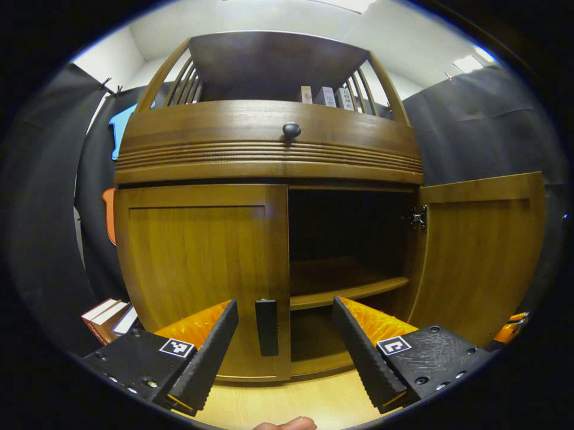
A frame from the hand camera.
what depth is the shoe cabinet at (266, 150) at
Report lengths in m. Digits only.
0.254
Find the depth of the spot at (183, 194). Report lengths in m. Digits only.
0.230
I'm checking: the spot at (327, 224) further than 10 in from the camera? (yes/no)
Yes.
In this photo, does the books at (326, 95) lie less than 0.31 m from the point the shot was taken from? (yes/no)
No.
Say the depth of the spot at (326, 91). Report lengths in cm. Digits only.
53.0
